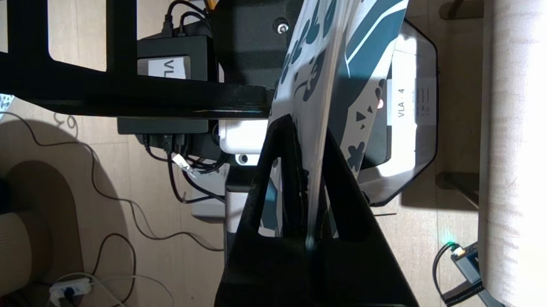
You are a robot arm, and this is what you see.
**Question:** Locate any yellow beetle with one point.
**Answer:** I don't see the yellow beetle anywhere in the frame.

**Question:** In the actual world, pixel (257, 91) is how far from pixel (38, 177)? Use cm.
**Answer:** Measured point to point, pixel (257, 91) and pixel (38, 177) are 163.7 centimeters apart.

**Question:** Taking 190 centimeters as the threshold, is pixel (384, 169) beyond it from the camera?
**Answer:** No

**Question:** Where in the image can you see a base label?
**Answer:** (408, 103)

